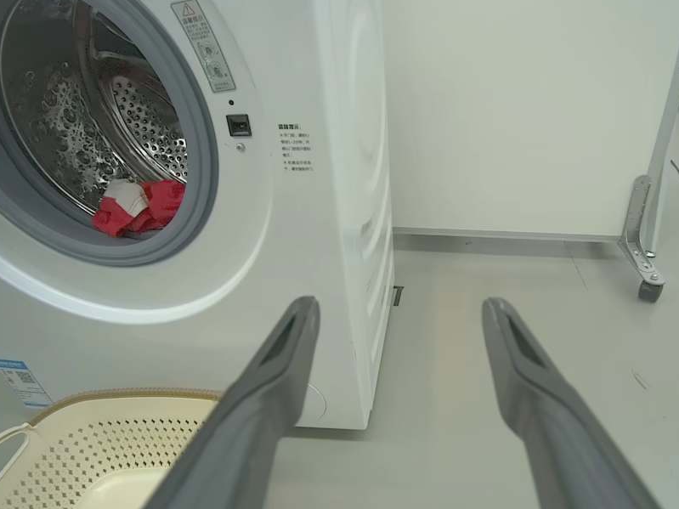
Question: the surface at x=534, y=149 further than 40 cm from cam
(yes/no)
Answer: yes

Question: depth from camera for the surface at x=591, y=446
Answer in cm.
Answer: 6.1

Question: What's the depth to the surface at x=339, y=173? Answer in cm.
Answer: 42.9

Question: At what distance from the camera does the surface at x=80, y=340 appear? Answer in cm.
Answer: 59.8

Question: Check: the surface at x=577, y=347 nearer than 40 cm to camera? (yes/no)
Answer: no

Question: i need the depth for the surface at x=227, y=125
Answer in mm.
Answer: 424

